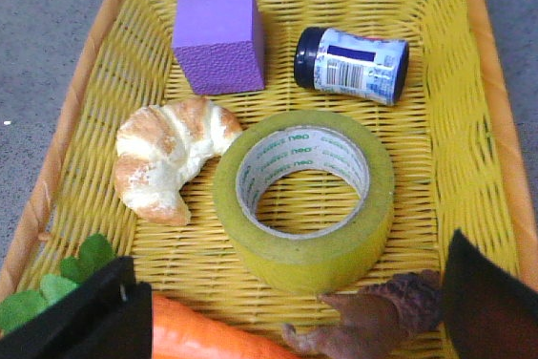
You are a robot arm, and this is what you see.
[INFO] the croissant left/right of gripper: Left
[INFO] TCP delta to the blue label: Right by 45 millimetres, up by 16 millimetres, forward by 236 millimetres
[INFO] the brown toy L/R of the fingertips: Right
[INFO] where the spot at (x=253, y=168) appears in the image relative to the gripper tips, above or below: Above
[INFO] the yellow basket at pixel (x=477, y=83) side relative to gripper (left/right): Right
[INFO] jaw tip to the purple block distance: 254 millimetres
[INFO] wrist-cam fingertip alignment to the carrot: Left by 38 millimetres, down by 118 millimetres
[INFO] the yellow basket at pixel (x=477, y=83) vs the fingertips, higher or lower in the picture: Higher
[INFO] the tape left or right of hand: Right
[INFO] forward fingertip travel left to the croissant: 202 millimetres
